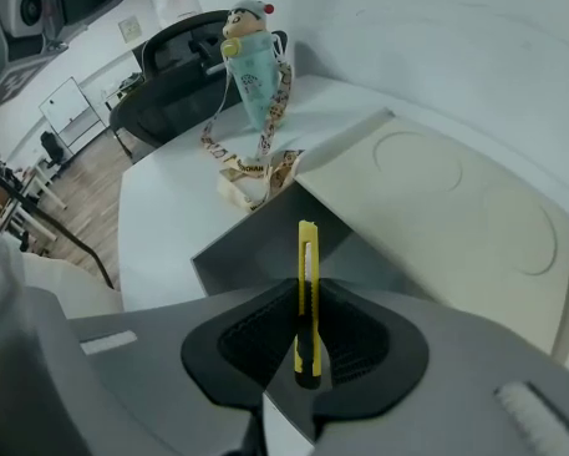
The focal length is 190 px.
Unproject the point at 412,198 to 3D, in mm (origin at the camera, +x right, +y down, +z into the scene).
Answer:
(94, -18, 118)

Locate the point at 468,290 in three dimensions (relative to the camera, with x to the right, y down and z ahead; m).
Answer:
(0.106, 0.044, 0.082)

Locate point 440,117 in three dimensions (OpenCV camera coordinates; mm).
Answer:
(294, -198, 243)

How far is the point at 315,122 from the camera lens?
0.32 metres

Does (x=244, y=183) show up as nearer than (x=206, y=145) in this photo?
Yes

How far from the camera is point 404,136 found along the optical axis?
0.14 metres

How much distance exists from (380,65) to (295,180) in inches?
15.02

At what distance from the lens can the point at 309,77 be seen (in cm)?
44.7

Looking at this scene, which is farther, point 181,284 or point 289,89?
point 289,89

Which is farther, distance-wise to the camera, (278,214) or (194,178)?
(194,178)

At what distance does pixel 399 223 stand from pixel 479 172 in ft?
0.31

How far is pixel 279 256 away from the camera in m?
0.20

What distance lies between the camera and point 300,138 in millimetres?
299

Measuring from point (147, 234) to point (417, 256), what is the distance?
350 mm

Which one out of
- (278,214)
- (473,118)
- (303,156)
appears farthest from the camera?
(473,118)

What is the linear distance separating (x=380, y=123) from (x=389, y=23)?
29.2 centimetres

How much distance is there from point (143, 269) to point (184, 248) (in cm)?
7.7

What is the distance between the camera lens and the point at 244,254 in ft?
0.60

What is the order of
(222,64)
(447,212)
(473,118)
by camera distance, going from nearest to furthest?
(447,212) < (473,118) < (222,64)

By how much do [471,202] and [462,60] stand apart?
0.950ft

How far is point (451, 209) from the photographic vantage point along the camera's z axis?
10.4 centimetres

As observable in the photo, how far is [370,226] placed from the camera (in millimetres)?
119

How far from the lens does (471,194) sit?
10.2 cm
